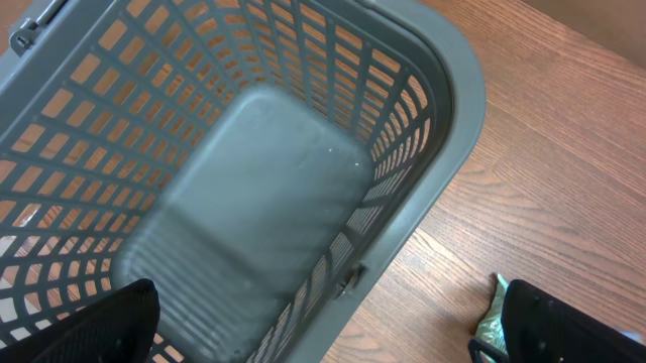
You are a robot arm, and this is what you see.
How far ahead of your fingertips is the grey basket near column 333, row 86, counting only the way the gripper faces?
11.6 inches ahead.
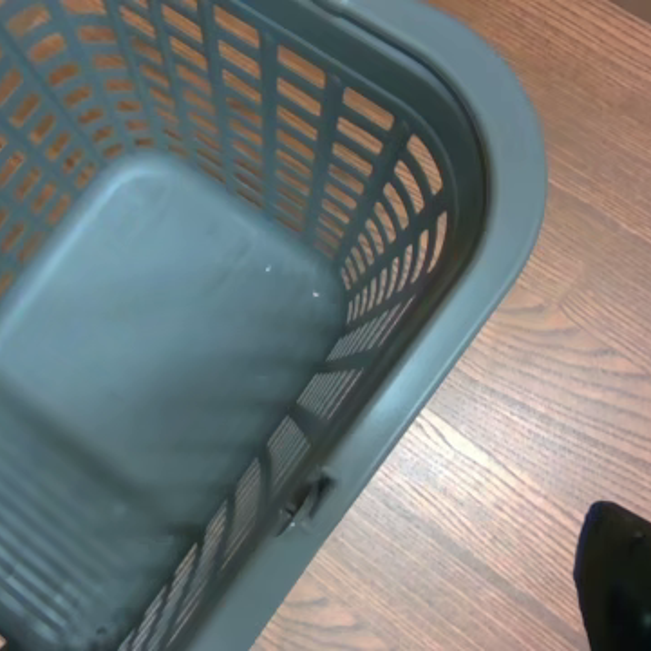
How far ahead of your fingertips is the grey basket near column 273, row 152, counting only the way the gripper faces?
11.5 inches ahead.
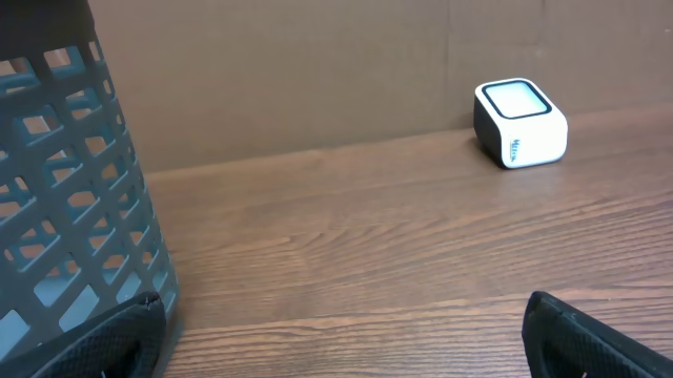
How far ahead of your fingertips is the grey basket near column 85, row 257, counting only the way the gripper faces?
3.2 inches ahead.
